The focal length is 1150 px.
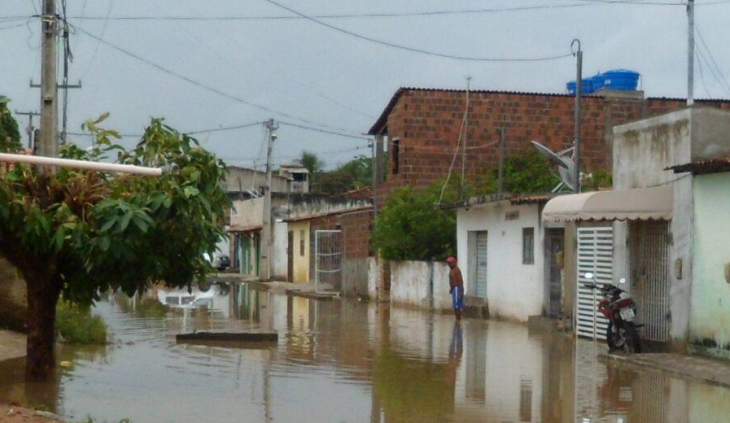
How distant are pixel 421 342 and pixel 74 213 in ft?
33.3

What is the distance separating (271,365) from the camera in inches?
704

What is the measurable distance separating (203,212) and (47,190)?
2.01 m

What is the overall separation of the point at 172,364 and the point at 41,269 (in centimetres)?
378

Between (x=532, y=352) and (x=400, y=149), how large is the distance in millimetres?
20173

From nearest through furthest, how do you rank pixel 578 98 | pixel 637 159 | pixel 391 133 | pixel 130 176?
1. pixel 130 176
2. pixel 637 159
3. pixel 578 98
4. pixel 391 133

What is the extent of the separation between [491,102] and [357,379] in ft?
84.2

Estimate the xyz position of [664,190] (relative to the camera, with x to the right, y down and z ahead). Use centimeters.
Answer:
(525, -36, 2013)

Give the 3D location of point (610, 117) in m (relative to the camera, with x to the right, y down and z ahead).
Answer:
(8.86, -3.39, 41.38)

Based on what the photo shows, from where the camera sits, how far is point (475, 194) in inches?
1473

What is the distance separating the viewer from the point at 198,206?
13326 mm

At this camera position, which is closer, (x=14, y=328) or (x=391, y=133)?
(x=14, y=328)

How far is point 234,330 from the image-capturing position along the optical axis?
22405 mm

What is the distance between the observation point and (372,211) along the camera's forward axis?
43.0 meters

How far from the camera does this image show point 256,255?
6662cm

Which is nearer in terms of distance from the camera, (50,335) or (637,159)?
(50,335)

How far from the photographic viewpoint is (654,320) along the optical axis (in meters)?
20.4

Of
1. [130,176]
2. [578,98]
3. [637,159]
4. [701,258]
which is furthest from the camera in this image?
[578,98]

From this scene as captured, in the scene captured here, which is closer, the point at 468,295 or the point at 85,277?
the point at 85,277

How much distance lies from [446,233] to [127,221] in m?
24.3

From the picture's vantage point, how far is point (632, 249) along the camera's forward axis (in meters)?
21.3

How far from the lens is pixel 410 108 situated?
40.0 metres

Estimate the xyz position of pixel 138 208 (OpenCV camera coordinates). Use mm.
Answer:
(-2526, -32, 12905)
